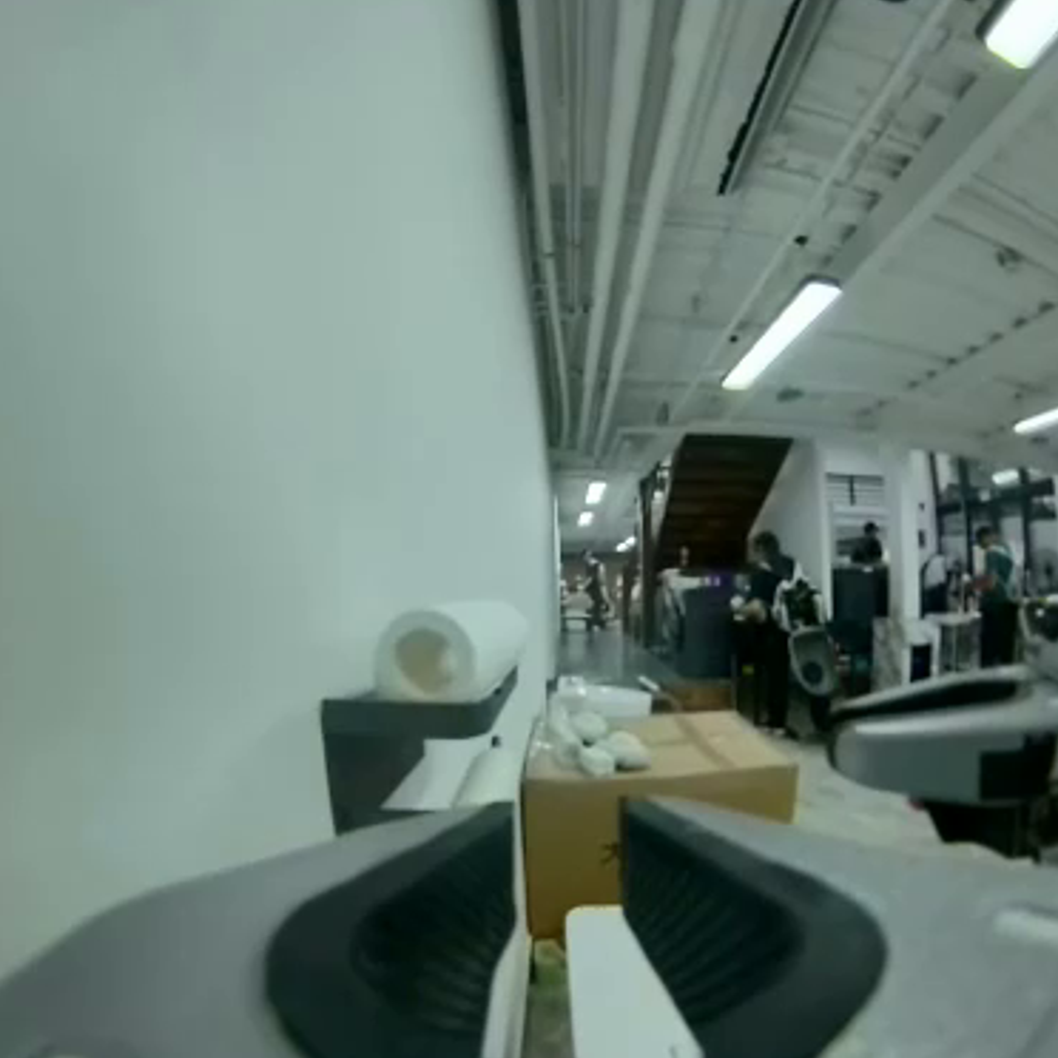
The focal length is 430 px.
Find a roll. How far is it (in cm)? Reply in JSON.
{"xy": [439, 655], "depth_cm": 22.2}
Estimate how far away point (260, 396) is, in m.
0.163
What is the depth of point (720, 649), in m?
2.742
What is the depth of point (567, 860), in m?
1.000
